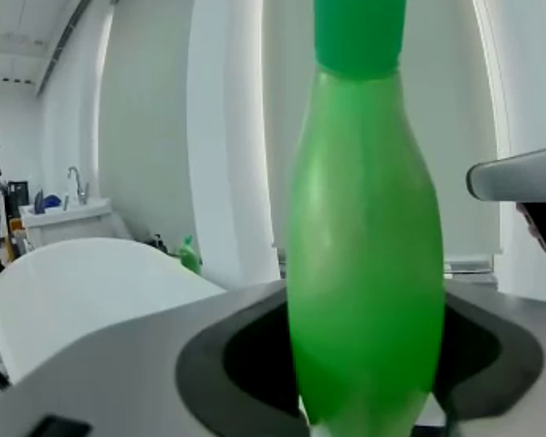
camera depth of the bottle seen at column 361, row 281 (cm): 6.6
camera depth of the spot at pixel column 295, row 54 (cm): 70.6
the spot at pixel column 420, row 68 depth (from camera) (cm): 47.9
viewer distance to the spot at pixel column 190, row 148 (cm): 85.2
